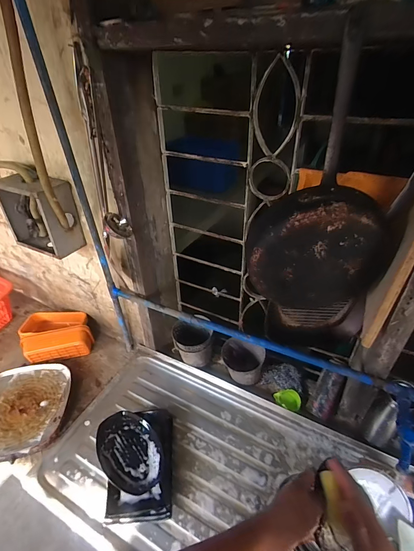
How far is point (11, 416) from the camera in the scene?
921 mm

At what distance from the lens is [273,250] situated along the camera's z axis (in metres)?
0.513

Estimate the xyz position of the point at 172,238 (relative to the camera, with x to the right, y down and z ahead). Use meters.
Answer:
(-0.112, -0.121, 0.985)

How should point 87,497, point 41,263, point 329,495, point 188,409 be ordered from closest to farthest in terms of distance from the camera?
point 329,495 → point 87,497 → point 188,409 → point 41,263

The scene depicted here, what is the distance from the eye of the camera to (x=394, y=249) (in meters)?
0.528

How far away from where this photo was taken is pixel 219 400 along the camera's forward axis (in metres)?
0.970

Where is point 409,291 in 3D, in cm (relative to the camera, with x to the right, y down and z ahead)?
(36.6, 2.9, 54.9)

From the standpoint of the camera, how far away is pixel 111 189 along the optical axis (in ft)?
2.509

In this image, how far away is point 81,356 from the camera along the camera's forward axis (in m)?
1.113

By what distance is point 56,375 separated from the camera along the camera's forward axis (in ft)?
3.366

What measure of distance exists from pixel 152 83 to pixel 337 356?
90.4cm

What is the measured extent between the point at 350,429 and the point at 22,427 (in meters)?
0.971

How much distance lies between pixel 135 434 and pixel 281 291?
61.1 cm

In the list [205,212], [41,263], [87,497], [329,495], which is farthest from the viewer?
[205,212]

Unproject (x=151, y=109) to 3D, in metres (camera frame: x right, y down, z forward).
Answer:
(-0.136, -0.413, 0.752)

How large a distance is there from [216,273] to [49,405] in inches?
28.05

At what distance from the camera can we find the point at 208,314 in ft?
3.657

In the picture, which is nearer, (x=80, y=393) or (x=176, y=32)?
(x=176, y=32)

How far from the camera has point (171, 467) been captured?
2.682ft

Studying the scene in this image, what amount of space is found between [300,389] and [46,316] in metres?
1.003

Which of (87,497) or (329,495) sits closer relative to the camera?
(329,495)

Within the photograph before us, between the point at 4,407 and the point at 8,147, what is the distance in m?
0.785

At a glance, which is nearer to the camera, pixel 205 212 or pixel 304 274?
pixel 304 274
